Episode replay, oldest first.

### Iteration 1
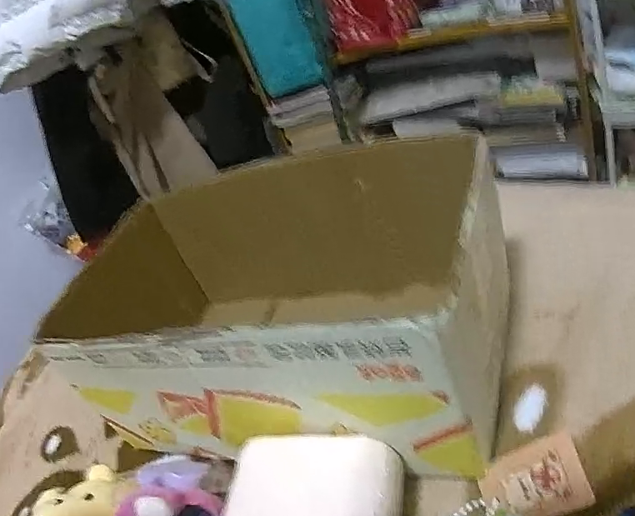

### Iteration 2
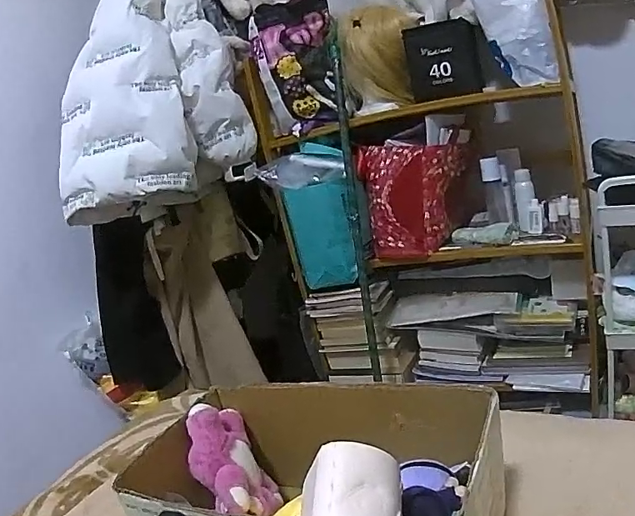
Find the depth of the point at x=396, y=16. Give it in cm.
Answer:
106.0
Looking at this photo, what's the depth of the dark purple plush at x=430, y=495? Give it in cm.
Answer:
27.6
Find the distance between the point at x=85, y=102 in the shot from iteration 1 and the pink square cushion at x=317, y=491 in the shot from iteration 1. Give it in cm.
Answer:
111.3
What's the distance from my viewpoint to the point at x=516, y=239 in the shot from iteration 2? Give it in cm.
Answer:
102.5
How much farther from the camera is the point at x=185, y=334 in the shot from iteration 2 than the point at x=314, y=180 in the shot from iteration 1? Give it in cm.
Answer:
98.0
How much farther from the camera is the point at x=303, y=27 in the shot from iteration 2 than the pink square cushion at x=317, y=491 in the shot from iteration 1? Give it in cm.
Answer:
88.9
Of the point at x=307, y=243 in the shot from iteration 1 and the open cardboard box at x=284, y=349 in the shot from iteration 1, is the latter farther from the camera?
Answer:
No
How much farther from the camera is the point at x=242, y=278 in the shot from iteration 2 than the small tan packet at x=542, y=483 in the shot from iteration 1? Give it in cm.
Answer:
116.7
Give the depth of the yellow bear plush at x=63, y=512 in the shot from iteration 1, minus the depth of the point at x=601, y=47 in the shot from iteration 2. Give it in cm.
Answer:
-75.5
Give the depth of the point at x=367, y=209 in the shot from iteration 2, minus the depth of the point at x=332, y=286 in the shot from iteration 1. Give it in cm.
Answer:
77.1
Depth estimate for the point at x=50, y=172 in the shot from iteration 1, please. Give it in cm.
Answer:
126.1
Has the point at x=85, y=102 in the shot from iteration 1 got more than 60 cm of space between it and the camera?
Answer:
Yes
